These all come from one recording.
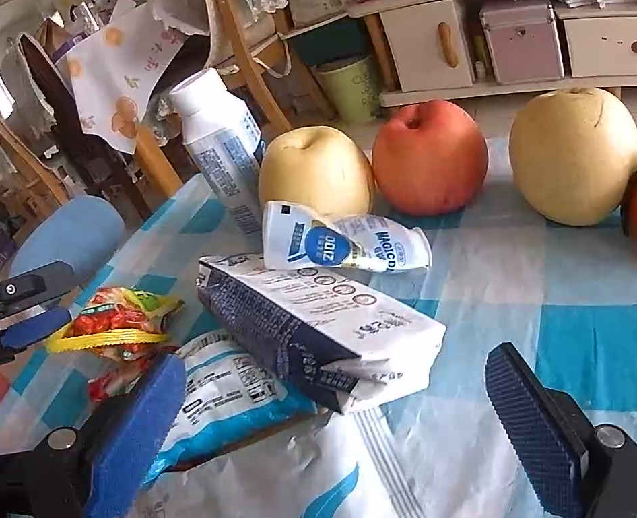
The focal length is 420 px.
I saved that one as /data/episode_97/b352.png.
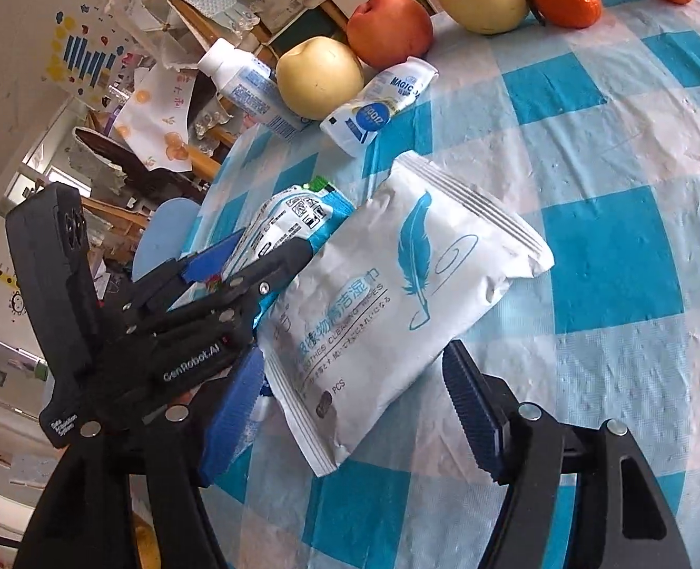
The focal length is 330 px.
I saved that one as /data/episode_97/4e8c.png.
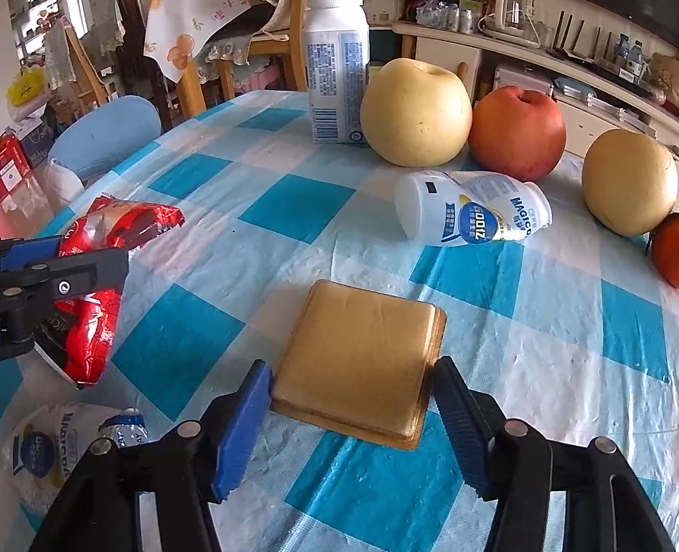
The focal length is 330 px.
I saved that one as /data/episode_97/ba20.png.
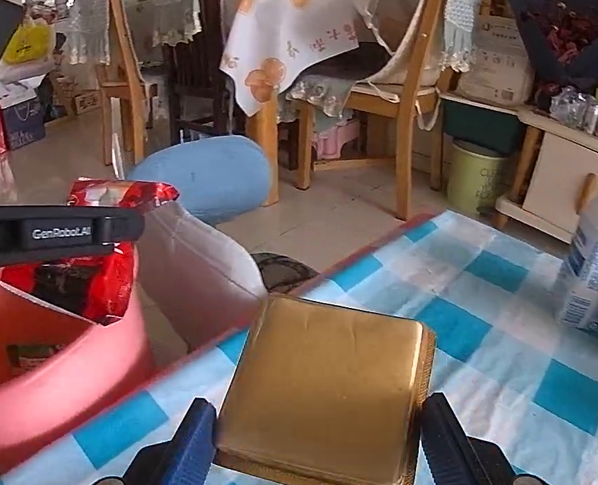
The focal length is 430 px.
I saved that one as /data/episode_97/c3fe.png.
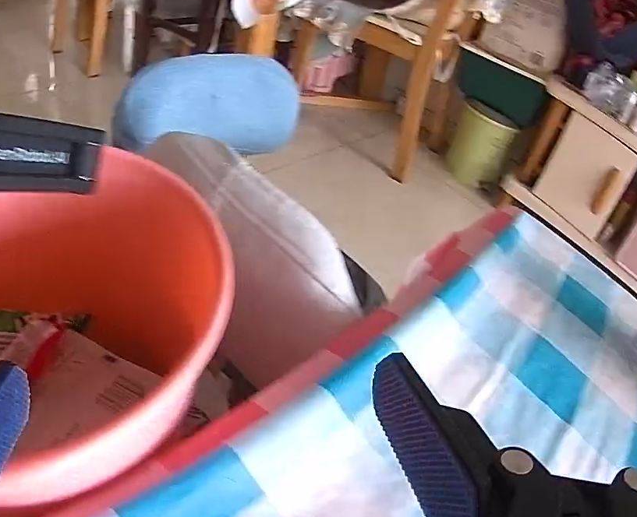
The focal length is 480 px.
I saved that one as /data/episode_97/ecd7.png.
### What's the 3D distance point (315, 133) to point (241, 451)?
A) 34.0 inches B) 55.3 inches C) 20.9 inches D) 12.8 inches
B) 55.3 inches

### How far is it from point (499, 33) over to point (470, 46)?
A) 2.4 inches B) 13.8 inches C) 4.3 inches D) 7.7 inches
C) 4.3 inches

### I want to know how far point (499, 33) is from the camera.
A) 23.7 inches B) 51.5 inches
B) 51.5 inches

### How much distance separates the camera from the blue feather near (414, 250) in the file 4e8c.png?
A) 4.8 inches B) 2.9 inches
A) 4.8 inches

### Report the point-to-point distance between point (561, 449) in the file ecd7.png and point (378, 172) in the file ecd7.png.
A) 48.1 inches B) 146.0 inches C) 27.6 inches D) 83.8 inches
A) 48.1 inches

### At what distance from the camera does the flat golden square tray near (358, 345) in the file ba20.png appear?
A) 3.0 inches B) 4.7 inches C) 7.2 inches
B) 4.7 inches

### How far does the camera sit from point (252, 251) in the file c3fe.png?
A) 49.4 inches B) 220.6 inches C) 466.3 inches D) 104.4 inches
A) 49.4 inches

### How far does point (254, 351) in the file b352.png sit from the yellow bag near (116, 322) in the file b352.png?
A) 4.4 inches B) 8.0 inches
A) 4.4 inches

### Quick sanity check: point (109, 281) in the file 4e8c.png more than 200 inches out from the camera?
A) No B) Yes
A) No

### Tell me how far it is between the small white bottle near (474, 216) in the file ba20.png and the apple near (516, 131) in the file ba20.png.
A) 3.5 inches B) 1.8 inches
A) 3.5 inches

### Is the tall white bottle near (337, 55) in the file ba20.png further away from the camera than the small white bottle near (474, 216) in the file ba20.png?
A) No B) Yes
B) Yes

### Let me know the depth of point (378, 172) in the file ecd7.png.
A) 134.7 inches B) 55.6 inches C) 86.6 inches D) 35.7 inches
B) 55.6 inches

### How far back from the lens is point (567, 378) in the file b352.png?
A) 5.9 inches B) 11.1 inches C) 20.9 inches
A) 5.9 inches

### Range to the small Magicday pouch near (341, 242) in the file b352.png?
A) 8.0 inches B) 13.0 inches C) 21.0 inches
A) 8.0 inches

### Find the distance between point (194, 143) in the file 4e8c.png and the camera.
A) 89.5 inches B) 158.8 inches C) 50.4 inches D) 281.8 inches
C) 50.4 inches

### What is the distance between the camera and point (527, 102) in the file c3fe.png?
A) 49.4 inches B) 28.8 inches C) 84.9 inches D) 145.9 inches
A) 49.4 inches

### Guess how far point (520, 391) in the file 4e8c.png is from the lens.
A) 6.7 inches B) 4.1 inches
B) 4.1 inches

